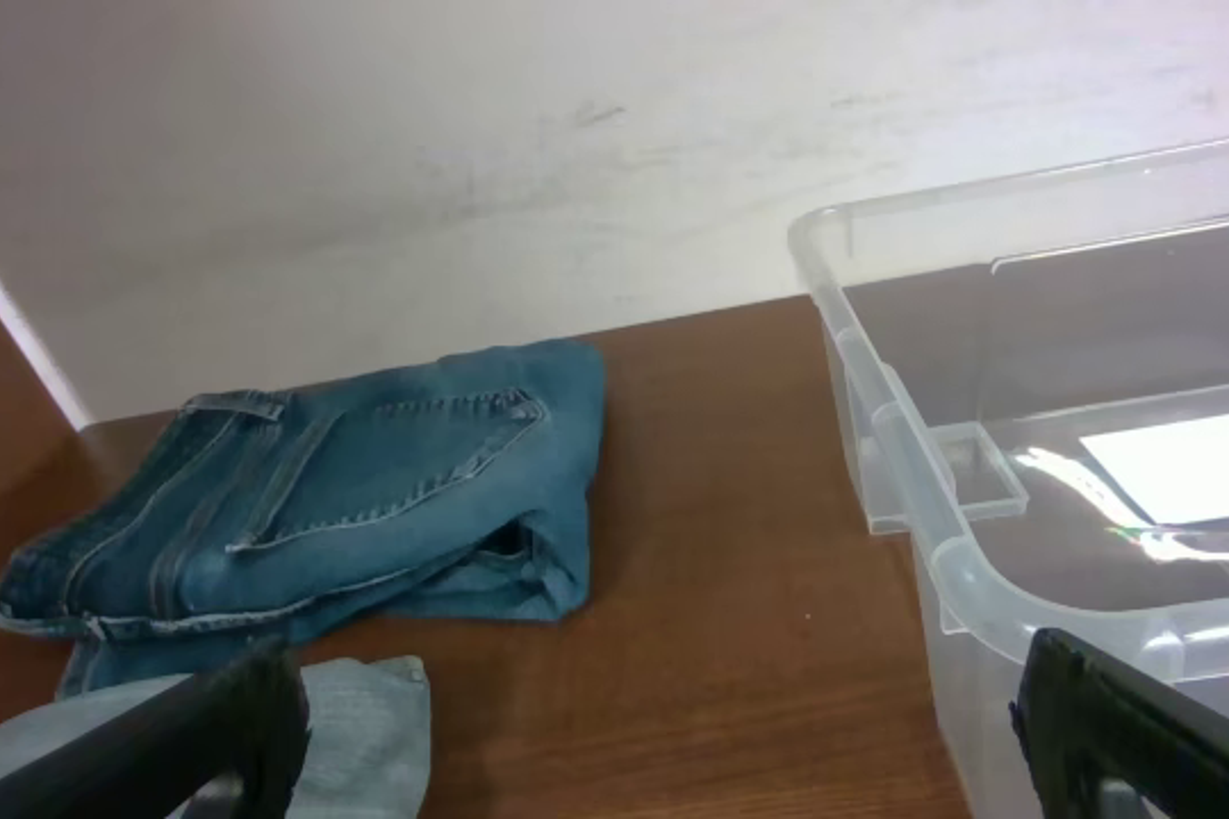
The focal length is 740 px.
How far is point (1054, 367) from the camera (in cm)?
39.1
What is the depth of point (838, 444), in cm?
42.9
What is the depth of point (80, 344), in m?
0.64
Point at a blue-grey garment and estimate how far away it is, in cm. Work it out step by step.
Pixel: (376, 492)
Edges: (9, 564), (591, 473)
Size in the image = √((591 - 9)² + (564 - 473)²) = 589 px
True size ≈ 29.8 cm
Depth = focal length × true size / size in the image = 740 × 29.8 / 589 = 37.4 cm
